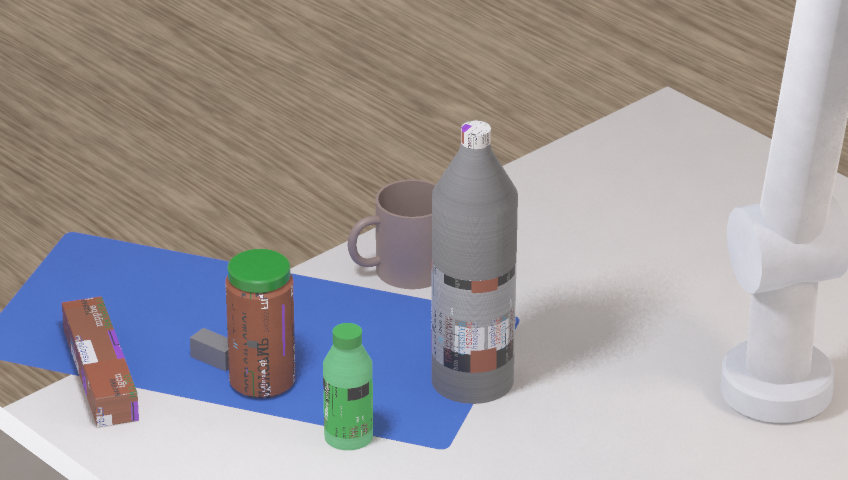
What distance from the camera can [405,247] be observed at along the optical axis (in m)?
3.41

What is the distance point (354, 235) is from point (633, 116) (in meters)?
0.50

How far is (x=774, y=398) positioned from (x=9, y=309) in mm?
848

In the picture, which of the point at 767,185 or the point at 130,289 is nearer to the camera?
the point at 767,185

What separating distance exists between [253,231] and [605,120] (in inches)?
53.02

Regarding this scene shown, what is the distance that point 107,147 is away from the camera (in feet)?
17.14

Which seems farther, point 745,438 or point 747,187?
point 747,187

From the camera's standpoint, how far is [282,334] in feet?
10.59

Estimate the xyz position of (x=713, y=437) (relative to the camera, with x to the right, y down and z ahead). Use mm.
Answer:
(300, 205, 3210)

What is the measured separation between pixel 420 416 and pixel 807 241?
0.45 m

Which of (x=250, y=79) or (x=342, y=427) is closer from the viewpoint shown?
(x=342, y=427)

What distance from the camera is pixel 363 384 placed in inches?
124.08

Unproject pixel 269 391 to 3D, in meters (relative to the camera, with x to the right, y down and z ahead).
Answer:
(-0.163, 0.159, 3.256)

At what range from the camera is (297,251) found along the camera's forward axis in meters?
4.95

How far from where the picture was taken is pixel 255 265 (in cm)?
321.0

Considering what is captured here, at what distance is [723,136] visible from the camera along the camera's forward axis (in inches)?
146.69

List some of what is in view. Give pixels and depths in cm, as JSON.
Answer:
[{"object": "jar", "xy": [260, 323], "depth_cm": 320.8}, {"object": "bottle", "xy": [474, 273], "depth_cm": 317.1}]

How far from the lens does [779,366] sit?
10.555ft
